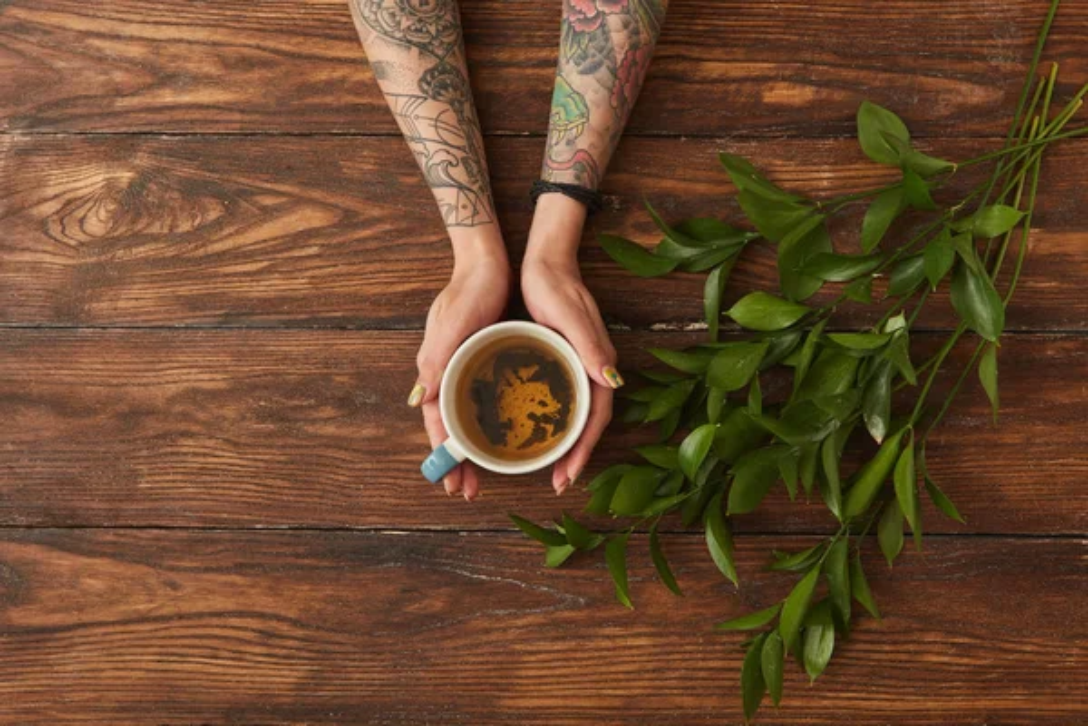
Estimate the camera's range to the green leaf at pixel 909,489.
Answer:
~34.8 inches
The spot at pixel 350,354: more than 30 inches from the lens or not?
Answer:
yes
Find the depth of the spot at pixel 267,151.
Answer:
~41.5 inches
